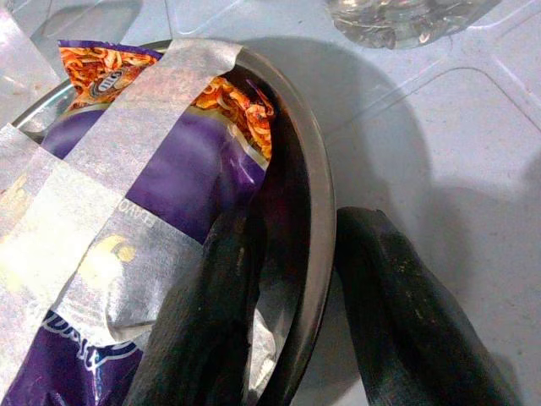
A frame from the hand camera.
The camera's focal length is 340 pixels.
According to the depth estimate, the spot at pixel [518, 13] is 0.11 meters from the camera.
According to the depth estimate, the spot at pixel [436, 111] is 0.11 meters from the camera.
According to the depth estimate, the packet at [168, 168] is 0.10 meters from the camera.
